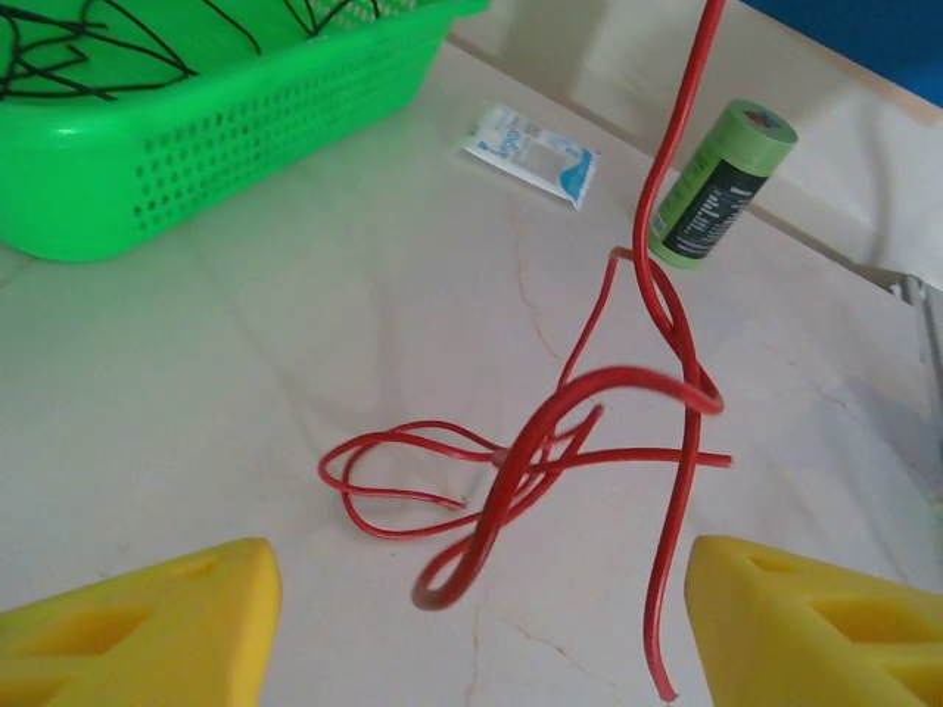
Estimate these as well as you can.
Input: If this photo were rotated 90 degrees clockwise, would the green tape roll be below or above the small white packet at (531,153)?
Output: below
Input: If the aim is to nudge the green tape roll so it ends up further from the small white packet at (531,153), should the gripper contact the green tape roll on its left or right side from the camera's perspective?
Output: left
